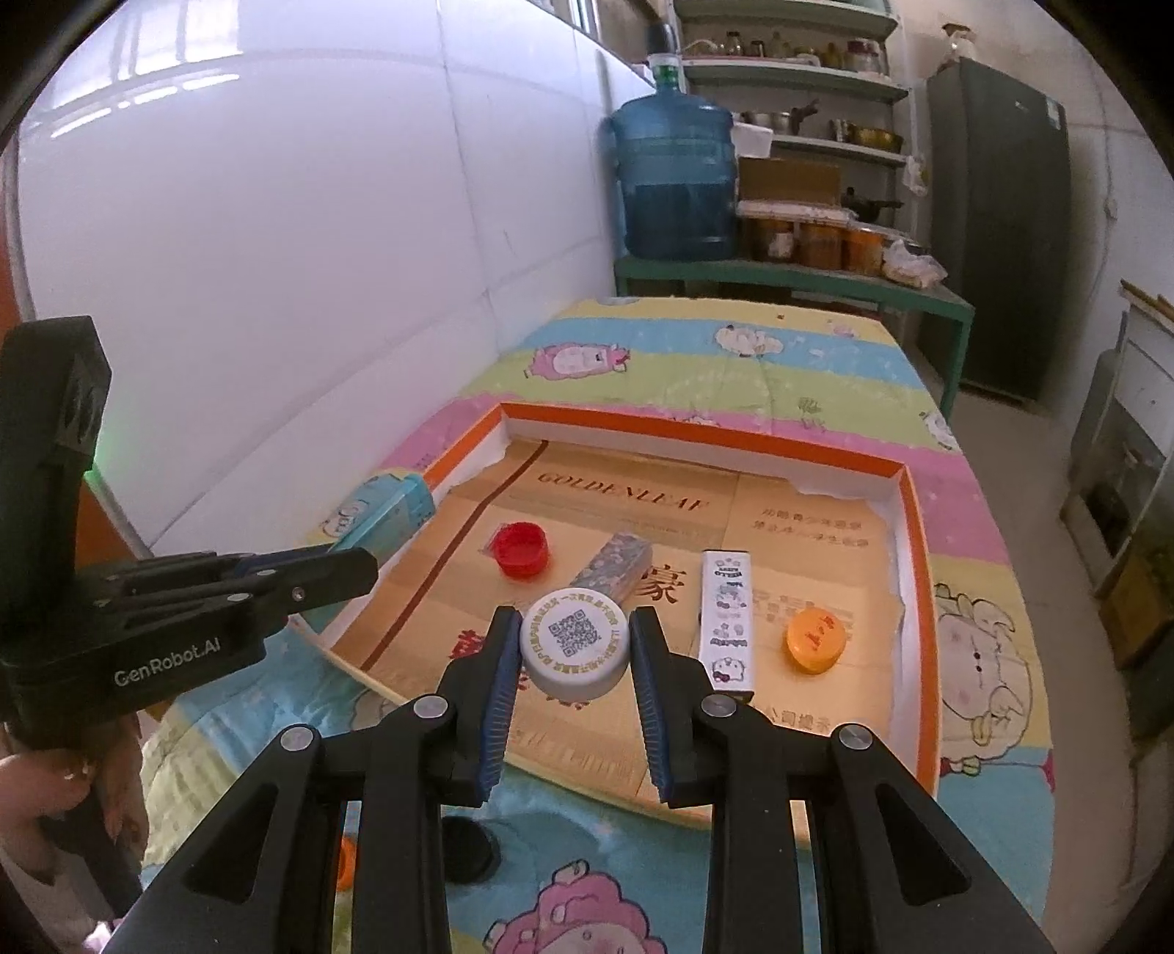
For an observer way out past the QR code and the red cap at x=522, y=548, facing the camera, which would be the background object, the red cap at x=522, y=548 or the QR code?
The QR code.
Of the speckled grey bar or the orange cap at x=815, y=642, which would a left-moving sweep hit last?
The speckled grey bar.
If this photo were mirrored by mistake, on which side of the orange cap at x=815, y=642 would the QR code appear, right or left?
Right.
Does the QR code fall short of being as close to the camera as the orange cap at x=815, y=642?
No.
